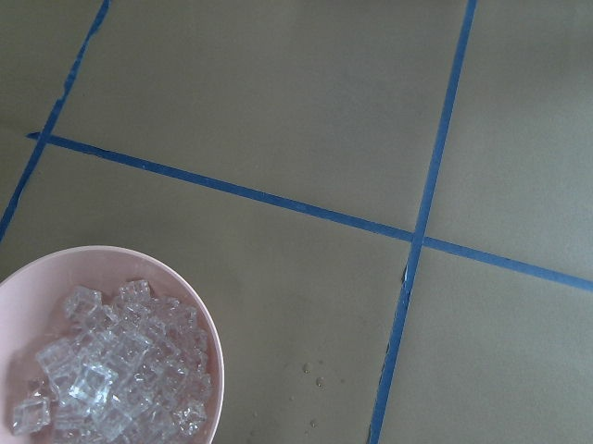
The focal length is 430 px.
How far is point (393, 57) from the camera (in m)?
0.472
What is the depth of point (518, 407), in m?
0.390
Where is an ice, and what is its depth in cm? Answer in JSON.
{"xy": [31, 413], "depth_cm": 34.9}
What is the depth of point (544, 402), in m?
0.391
